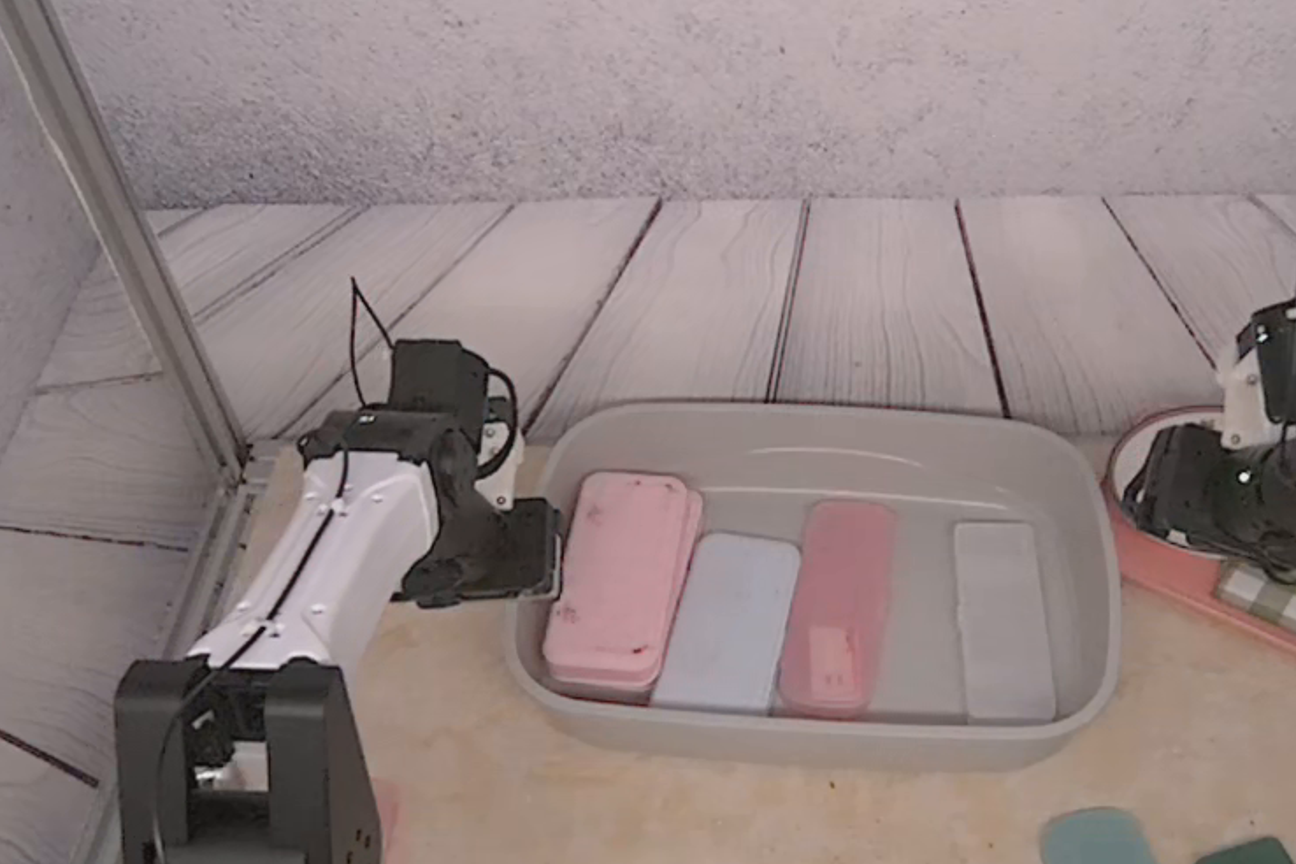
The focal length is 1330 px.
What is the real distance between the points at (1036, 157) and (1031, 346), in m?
0.19
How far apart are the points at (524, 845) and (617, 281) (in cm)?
47.6
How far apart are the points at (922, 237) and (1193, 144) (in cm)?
22.4
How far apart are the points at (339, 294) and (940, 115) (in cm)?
53.5
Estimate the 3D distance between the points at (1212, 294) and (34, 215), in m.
0.94
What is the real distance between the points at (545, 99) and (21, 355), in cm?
42.4
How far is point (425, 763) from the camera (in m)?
1.03
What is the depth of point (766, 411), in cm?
125.4
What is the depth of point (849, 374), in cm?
121.1
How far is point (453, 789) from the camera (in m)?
1.00
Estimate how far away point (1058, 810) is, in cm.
99.3
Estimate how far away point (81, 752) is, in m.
1.02
